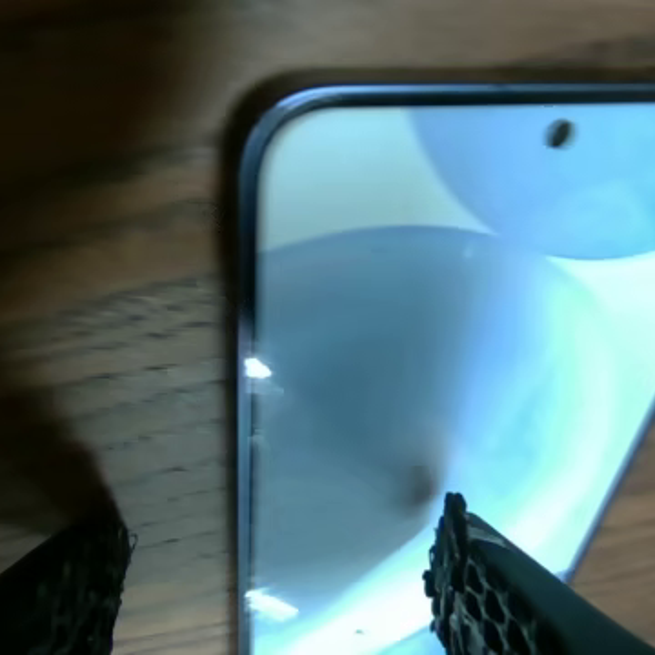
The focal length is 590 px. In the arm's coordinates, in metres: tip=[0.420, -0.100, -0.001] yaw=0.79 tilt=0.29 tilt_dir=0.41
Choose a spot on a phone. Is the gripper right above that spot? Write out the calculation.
Phone: pixel (495, 226)
Where the gripper would land: (274, 520)
Gap right in the image: about 0.028 m
Gap up in the image: about 0.050 m
Image right, in the arm's axes = (cos(yaw), sin(yaw)) = (cos(0.79), sin(0.79)) = (0.704, 0.710)
Image up, in the arm's axes = (-sin(yaw), cos(yaw)) = (-0.710, 0.704)
Move = gap right * image right + gap up * image up = 0.028 * (0.704, 0.710) + 0.050 * (-0.710, 0.704) = (-0.016, 0.055) m
New position = tip + move = (0.420, -0.100) + (-0.016, 0.055) = (0.404, -0.045) m
Length of the move = sqrt((-0.016)^2 + 0.055^2) = 0.057 m
Lined up (within 0.02 m)? 0.057 >= 0.02, so no
